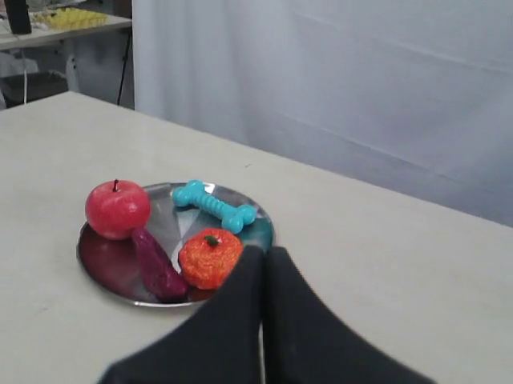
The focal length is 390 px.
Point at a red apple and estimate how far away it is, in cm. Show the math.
Position in the image: (118, 207)
Opposite edges: (118, 180), (118, 239)
Span in the image = 239 - 180 = 59 px
Actual span: about 8.0 cm
Depth = focal length * actual span / span in the image = 390 * 8.0 / 59 = 52.9 cm
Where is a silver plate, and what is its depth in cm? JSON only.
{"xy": [107, 260], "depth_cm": 50.5}
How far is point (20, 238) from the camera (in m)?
0.54
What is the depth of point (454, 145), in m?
0.99
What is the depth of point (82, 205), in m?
0.62
